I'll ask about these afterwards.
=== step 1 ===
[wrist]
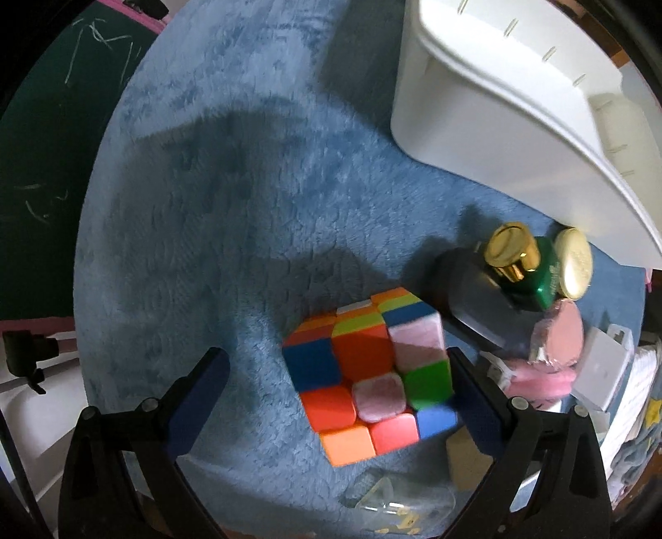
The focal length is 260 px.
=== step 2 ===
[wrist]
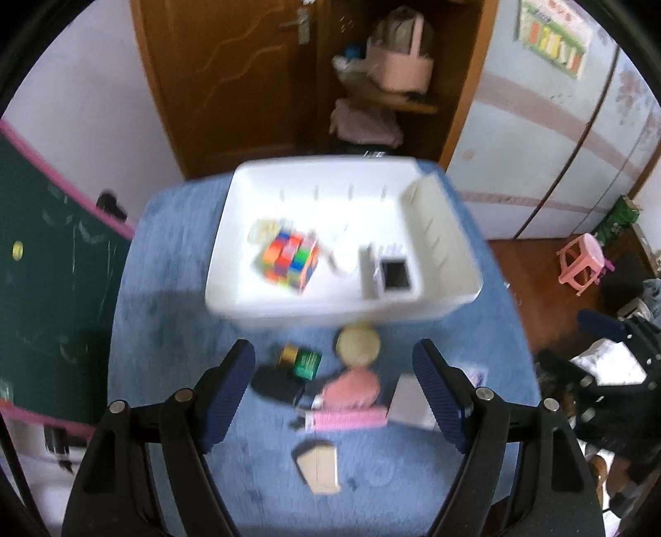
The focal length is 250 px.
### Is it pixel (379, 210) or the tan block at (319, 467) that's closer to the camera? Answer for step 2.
The tan block at (319, 467)

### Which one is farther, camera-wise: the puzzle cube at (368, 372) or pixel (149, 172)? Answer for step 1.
Pixel (149, 172)

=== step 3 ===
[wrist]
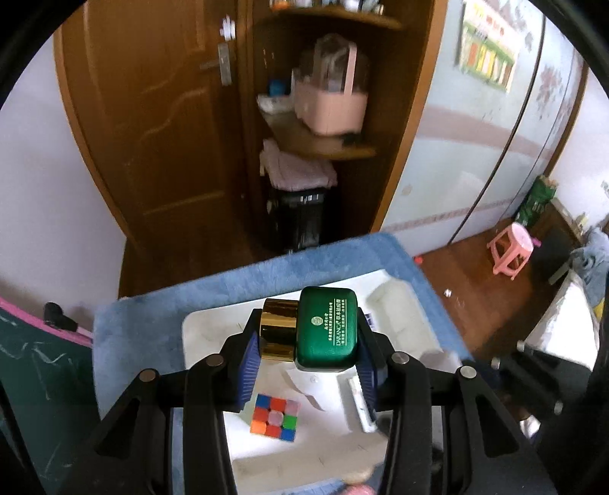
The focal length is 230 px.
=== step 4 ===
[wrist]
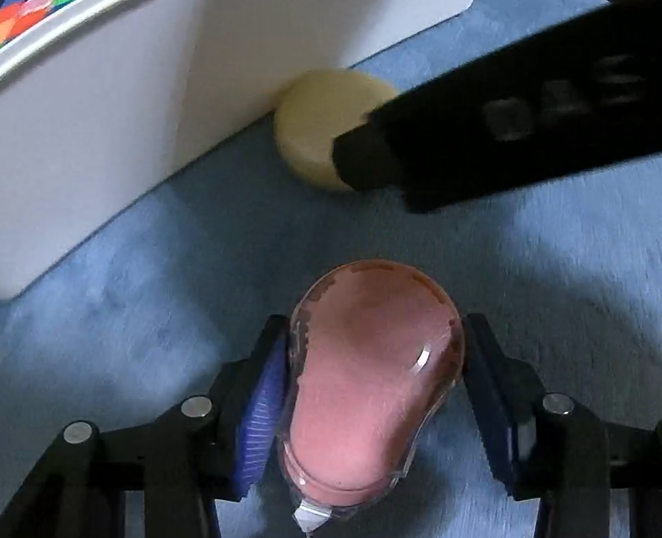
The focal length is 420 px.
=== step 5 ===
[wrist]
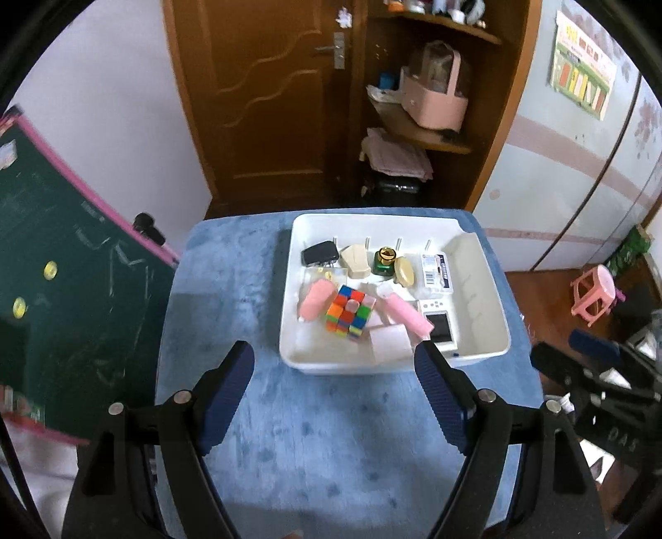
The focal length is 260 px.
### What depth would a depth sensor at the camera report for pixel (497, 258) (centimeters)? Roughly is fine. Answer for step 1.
Approx. 11 cm

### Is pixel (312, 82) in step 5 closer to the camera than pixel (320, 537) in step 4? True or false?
False

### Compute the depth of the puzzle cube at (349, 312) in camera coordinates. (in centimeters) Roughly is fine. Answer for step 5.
Approx. 34 cm

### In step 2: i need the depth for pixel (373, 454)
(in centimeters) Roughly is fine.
Approx. 24 cm

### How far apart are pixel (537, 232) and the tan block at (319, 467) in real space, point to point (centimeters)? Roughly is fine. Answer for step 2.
Approx. 172 cm

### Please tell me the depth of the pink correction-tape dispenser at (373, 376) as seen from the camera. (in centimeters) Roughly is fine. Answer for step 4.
Approx. 11 cm

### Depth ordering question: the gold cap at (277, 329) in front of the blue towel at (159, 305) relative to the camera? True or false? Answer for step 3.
True

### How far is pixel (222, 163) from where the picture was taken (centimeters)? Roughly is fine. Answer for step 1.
Approx. 13 cm

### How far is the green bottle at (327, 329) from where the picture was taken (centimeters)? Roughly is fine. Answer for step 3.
Approx. 10 cm

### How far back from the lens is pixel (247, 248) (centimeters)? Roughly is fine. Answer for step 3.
Approx. 124 cm

